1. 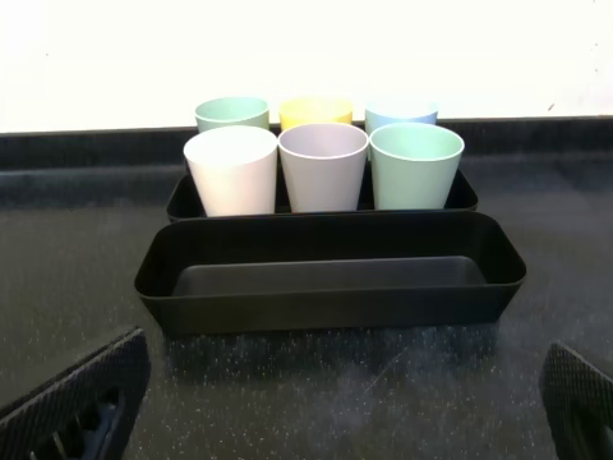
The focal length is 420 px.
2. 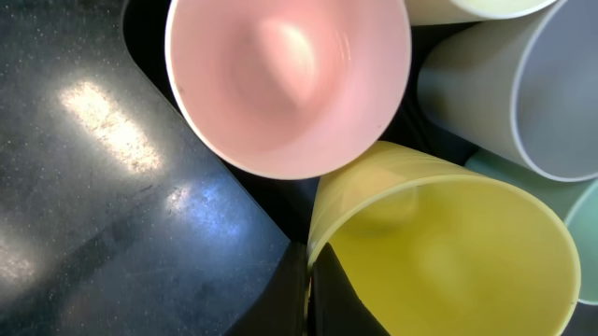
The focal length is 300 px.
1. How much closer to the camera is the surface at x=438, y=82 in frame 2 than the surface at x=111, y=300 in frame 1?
0.158 m
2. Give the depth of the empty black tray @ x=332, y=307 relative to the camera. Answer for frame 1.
approx. 0.270 m
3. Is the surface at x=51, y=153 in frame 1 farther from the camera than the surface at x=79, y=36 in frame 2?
yes
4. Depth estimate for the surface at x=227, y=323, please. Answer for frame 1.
approx. 0.280 m
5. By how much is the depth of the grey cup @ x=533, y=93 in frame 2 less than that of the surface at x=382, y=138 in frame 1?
0.198 m
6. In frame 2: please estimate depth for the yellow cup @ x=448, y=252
approx. 0.130 m
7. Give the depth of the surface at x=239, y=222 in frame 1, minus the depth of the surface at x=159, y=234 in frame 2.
0.142 m
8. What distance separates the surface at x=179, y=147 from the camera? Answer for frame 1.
approx. 0.475 m
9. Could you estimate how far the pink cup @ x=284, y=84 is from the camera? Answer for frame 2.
approx. 0.159 m
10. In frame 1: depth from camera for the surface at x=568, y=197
approx. 0.420 m
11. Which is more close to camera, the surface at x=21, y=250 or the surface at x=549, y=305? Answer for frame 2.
the surface at x=549, y=305
